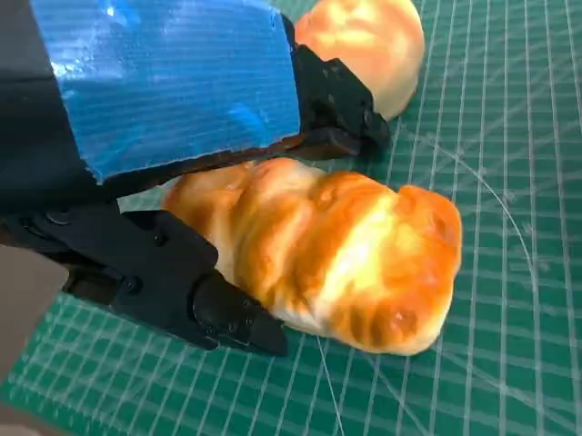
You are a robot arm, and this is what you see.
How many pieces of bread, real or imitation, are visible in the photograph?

There are two pieces visible.

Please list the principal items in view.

Two bread-like items, a black gripper with blue tape, and a green cutting mat.

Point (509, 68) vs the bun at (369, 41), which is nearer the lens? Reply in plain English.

That would be the bun at (369, 41).

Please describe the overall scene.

A black gripper, partly covered with blue tape, extends over a green mat marked with a white grid. A golden-brown, ridged loaf lies by its jaws, and a rounder bread-like item sits beyond it near the upper edge of the view.

